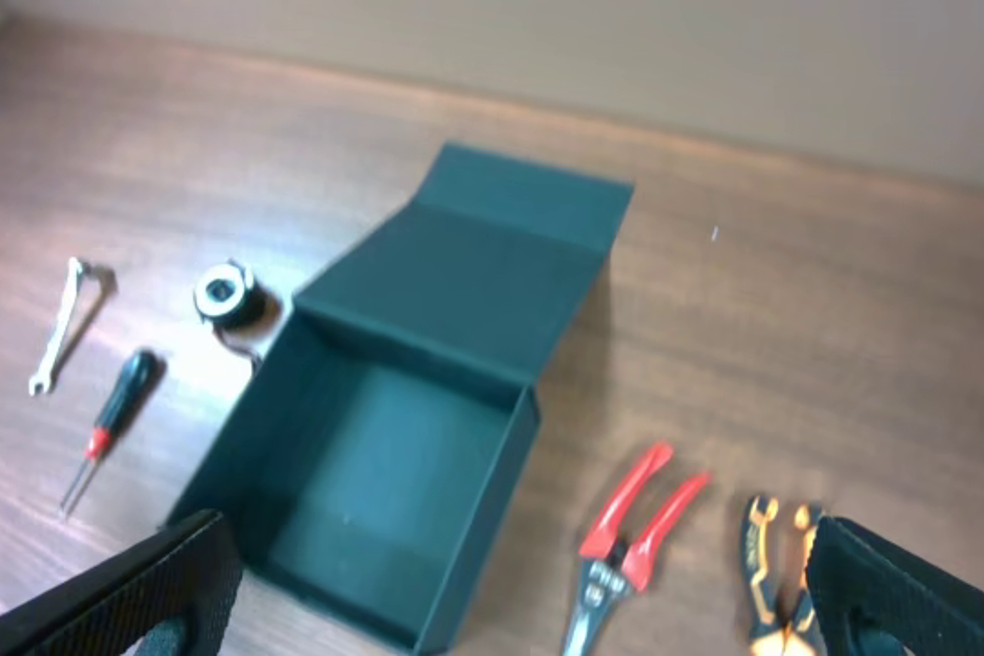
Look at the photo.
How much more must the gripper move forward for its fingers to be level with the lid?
388 mm.
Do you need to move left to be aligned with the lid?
Yes.
